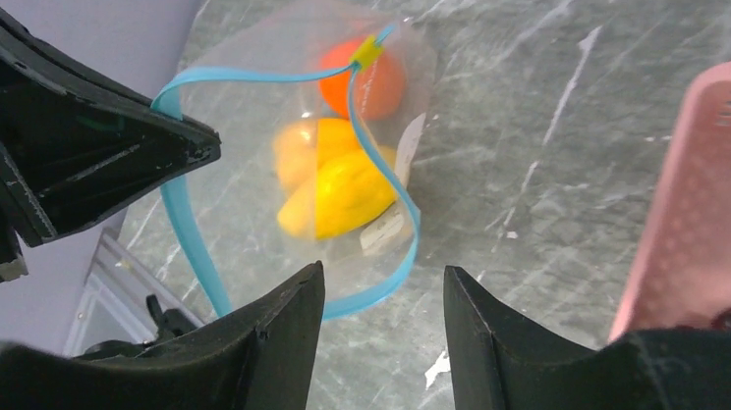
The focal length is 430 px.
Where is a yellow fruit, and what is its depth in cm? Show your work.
Pixel: (342, 198)
Edges: (313, 177), (354, 229)
Apparent size = √((354 − 313)² + (229 − 177)²) = 66 px
Physical size ≈ 5.4 cm
Distance = focal length × physical size ÷ apparent size = 430 × 5.4 ÷ 66 = 35.2 cm
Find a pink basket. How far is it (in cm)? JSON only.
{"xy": [724, 244], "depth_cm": 27.9}
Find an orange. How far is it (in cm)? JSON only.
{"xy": [379, 80], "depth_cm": 37.2}
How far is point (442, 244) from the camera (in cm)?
37.6
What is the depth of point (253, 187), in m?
0.492
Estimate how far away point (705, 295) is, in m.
0.282
